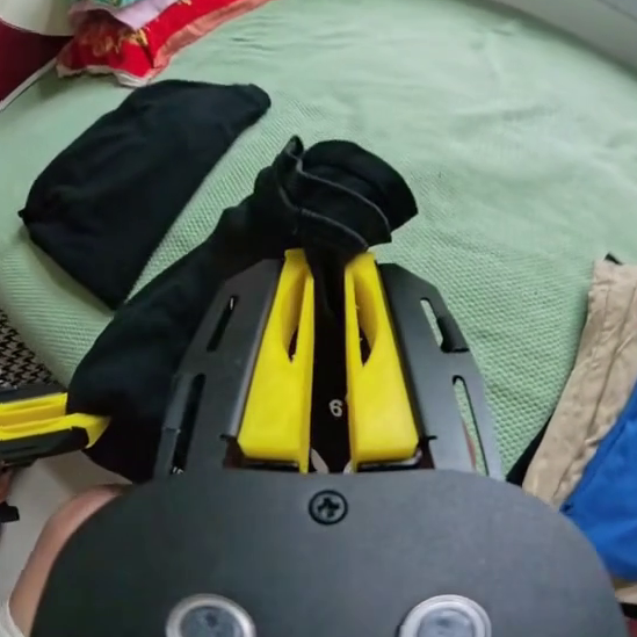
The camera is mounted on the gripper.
**What distance is the surface at (298,41) from the camera at, in inches? No need to be exact.**
24 inches

**Please give distance of the surface at (253,16) from the surface at (581,469). Report lengths in inches. No need to be exact.**
48 inches

**I want to know how far the surface at (198,42) is from the camera. Report lengths in inches. No need to be exact.**
25 inches

**Taking depth into account, what's the distance between the surface at (298,41) and the surface at (198,42), in inches? No need to be exact.**
12 inches

**How far would I have to move to get from the surface at (574,225) to the surface at (324,79) in a straight line, in inches? No need to be exact.**
21 inches

**What's the distance to the surface at (324,79) from the camera position, in inches? No need to be exact.**
21 inches

**Let me know whether the surface at (581,469) is farther from the camera than 4.5 inches.**
yep

